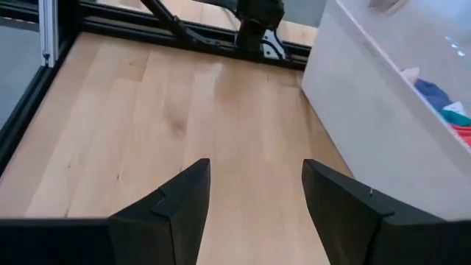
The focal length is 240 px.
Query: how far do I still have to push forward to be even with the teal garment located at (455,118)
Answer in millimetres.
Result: 255
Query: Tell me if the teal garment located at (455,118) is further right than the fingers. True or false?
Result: True.
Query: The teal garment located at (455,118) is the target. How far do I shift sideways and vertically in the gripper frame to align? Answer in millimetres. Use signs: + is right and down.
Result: [332, 53]
